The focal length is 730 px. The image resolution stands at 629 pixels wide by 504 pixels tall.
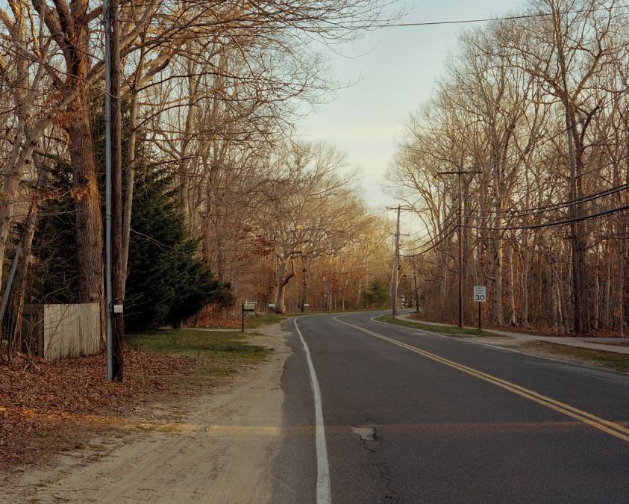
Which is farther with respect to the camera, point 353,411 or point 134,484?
point 353,411

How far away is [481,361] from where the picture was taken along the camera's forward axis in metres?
20.4

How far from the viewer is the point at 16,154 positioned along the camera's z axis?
13077 millimetres

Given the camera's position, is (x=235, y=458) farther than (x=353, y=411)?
No

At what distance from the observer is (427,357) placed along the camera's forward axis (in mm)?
21588

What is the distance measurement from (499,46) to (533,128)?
21.3ft

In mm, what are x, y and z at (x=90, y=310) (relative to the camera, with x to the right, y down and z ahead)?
(-5492, 1446, 17616)

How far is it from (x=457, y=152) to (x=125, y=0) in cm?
4125

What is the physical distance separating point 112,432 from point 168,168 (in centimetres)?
1664

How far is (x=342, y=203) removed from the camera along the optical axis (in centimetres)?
6680

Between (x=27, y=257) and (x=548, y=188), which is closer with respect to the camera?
(x=27, y=257)

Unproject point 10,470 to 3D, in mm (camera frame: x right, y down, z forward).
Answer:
(-2951, 2122, 6865)

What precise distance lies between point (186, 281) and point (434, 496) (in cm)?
2423

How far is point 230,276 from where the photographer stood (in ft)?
174

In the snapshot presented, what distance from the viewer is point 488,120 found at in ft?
152

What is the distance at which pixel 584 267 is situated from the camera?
38.3m

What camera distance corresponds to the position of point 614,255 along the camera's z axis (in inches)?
2074

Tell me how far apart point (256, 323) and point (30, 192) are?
103 feet

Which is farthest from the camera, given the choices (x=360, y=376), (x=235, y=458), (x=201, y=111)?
(x=201, y=111)

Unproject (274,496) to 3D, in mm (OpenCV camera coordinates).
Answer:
(-367, 2211, 6589)

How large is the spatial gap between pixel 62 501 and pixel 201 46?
1318cm

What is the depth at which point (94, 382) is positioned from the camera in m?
13.1

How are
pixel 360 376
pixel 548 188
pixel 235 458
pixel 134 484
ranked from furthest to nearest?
pixel 548 188
pixel 360 376
pixel 235 458
pixel 134 484
